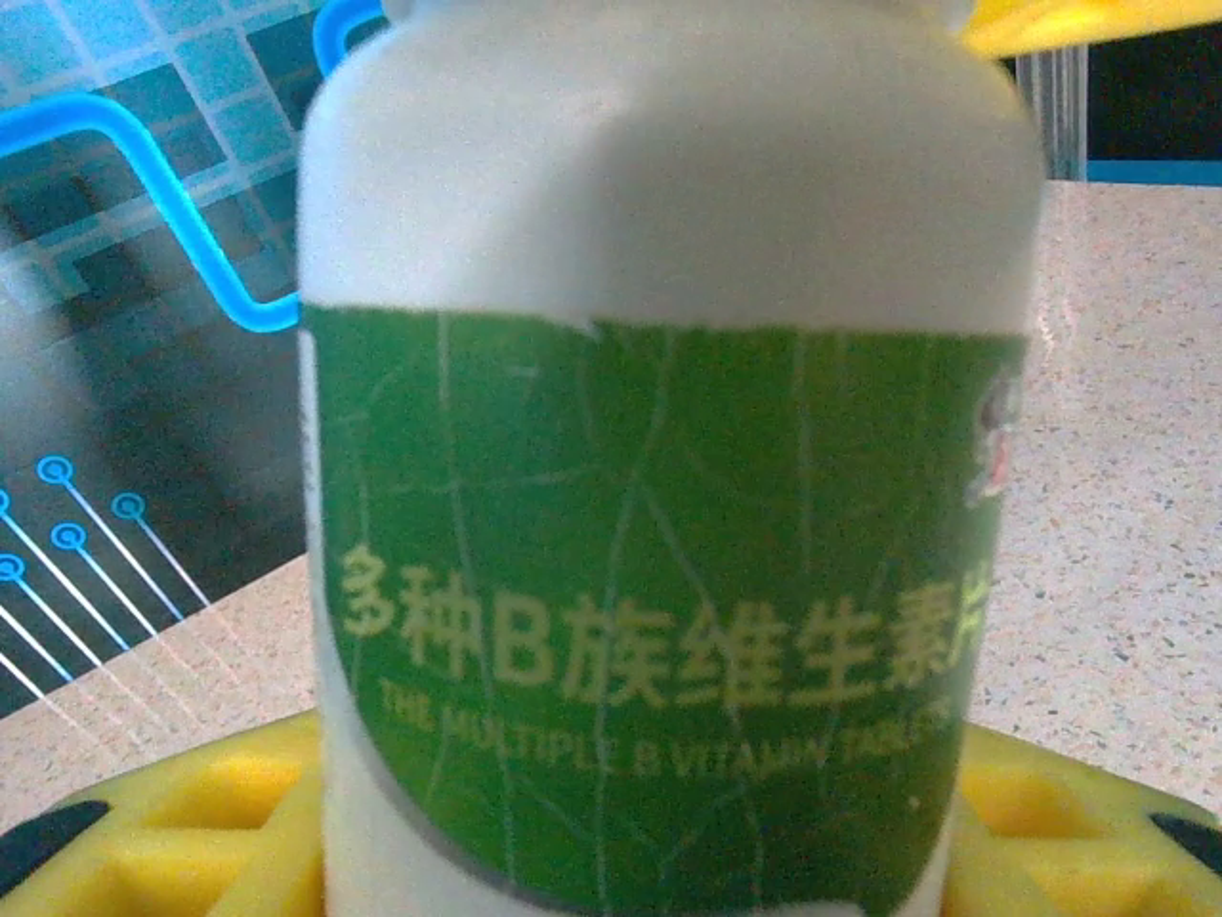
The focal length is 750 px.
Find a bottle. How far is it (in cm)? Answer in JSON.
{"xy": [659, 478], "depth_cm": 4.5}
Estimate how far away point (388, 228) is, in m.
0.046
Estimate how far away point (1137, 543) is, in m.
0.294
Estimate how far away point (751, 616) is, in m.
0.046
